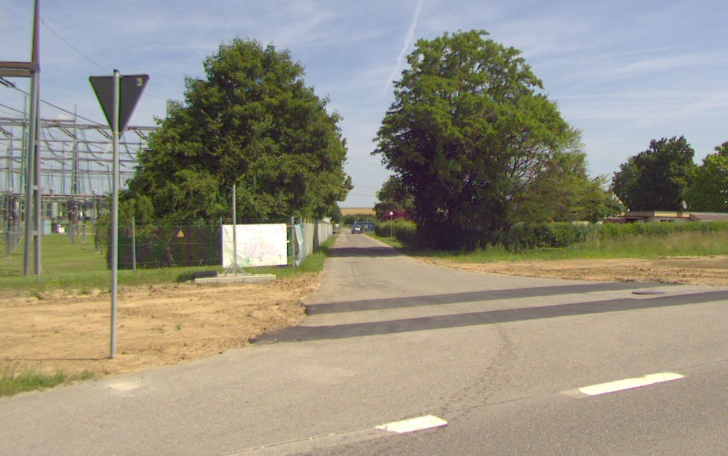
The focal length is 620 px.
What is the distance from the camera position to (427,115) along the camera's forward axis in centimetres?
3574

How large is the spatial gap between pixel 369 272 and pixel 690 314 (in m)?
12.4

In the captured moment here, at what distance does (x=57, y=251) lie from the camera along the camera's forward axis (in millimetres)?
61779

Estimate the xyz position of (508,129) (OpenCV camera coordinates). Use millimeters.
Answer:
(9246, -6031, 39496)

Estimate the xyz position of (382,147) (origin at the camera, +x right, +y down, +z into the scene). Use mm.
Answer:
(1309, -5646, 45356)

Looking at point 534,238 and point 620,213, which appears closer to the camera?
point 534,238

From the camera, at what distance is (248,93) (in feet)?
132

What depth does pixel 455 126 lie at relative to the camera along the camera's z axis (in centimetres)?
3445

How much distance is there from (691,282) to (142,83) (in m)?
15.0

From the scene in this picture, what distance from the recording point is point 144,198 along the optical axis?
112 feet

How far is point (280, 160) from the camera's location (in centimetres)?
3468

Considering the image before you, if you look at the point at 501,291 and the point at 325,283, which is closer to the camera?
the point at 501,291

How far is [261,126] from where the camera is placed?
34674 mm

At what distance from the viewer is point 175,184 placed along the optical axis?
1348 inches

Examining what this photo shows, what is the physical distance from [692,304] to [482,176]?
1254 inches

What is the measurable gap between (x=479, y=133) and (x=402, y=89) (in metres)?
7.78

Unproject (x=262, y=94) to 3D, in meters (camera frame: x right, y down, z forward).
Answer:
(-5.82, -7.43, 36.07)

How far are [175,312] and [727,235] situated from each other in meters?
45.7

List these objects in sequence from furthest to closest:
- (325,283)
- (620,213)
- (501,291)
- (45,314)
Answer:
(620,213), (325,283), (501,291), (45,314)

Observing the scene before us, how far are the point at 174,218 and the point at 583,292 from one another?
24.9 meters

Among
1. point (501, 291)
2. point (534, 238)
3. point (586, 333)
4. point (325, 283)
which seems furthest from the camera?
point (534, 238)

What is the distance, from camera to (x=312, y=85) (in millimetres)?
41066
